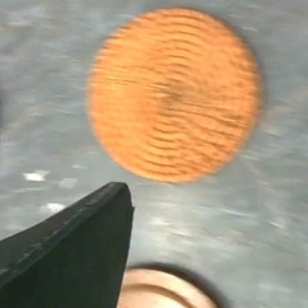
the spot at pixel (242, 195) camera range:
0.332 m.
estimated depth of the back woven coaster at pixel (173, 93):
0.342 m.
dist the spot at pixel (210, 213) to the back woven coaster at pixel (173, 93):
0.077 m.
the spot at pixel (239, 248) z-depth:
0.332 m.
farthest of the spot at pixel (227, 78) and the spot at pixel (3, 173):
The spot at pixel (3, 173).
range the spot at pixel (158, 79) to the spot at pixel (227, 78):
0.043 m.
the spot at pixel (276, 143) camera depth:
0.325 m.
